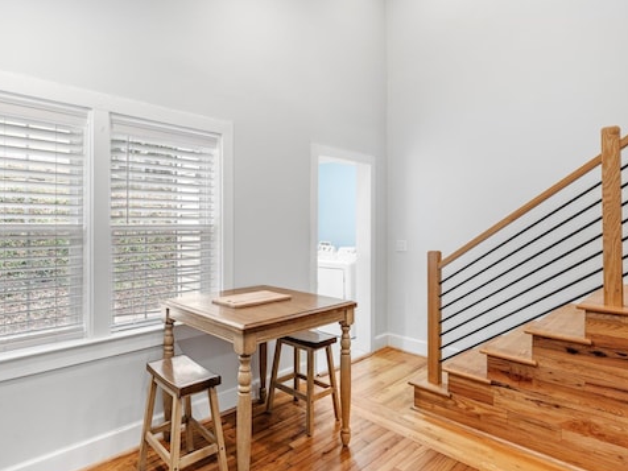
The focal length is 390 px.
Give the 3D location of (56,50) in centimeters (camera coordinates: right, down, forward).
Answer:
(-131, -94, 186)

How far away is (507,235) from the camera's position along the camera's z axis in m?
3.51

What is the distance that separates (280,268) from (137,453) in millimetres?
1546

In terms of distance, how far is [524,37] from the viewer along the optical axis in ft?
11.4

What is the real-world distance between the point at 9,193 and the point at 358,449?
2.36 meters

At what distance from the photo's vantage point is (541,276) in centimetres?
340

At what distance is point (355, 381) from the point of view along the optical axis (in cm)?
332

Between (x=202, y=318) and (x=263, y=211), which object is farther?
(x=263, y=211)

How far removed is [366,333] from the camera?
4068 mm

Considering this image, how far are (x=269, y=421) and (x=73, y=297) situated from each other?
149cm

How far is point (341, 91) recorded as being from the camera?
3.65 m

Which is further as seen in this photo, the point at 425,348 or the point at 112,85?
the point at 425,348

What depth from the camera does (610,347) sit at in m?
2.12

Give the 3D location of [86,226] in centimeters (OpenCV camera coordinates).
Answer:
(-125, -5, 201)

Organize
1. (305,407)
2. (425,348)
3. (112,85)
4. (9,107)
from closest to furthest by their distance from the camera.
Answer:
1. (9,107)
2. (112,85)
3. (305,407)
4. (425,348)

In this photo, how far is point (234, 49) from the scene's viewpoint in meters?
2.71

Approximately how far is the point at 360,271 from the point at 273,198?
1.52 meters

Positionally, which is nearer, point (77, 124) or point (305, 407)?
point (77, 124)

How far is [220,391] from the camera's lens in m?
2.66

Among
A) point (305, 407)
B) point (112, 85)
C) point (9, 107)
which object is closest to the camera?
point (9, 107)

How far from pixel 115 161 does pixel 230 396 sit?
175 cm

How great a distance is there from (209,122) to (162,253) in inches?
36.2

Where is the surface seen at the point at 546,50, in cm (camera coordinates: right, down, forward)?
(187, -150, 336)
